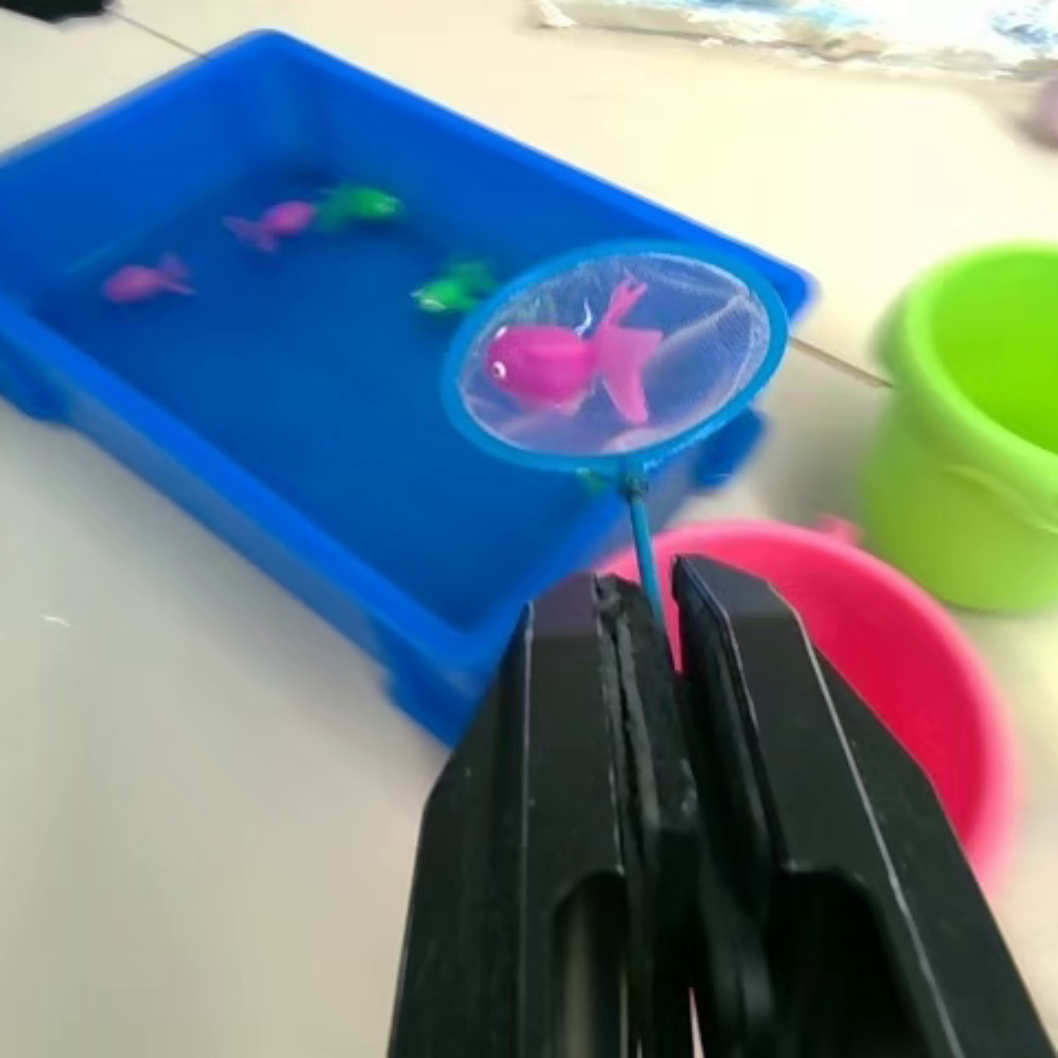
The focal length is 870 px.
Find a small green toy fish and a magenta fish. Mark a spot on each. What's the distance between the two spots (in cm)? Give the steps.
Small green toy fish: at (353, 203), depth ≈ 41.0 cm
Magenta fish: at (289, 219), depth ≈ 41.0 cm
Difference in the image plane ≈ 3.1 cm
Depth difference = 41.0 − 41.0 = 0.0 cm
Straight-line distance = √(difference in the image plane² + depth difference²) = √(3.1² + 0.0²) = 3.1 cm
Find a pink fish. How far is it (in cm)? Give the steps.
Location: (133, 285)
Edge pixels: (107, 284), (188, 273)
Apparent size = √((188 − 107)² + (284 − 273)²) = 82 px
Physical size ≈ 3.5 cm
Depth = focal length × physical size ÷ apparent size = 870 × 3.5 ÷ 82 = 37.1 cm
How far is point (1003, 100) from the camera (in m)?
0.52
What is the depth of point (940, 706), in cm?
22.1
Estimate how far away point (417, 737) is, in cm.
28.5
